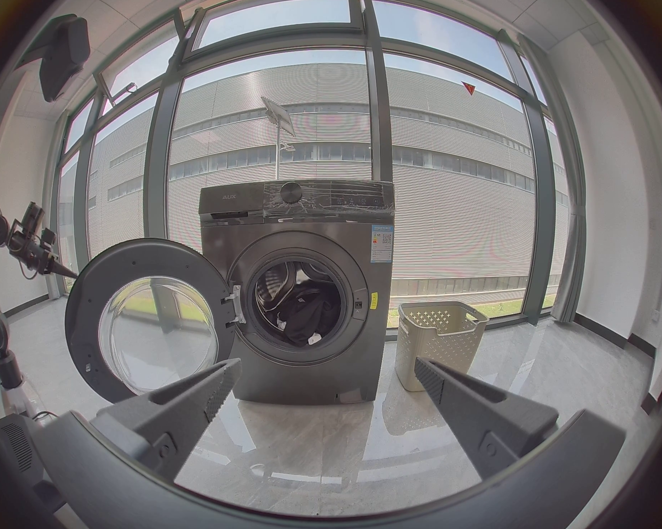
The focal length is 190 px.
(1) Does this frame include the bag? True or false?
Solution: false
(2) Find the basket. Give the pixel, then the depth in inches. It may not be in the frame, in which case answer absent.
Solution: (x=439, y=338), 24.8 in
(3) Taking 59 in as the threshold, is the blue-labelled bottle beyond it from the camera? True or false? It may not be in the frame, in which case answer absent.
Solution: absent
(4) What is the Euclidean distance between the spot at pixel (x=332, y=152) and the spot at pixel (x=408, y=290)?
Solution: Going straight from the spot at pixel (x=332, y=152) to the spot at pixel (x=408, y=290) covers 37.1 in.
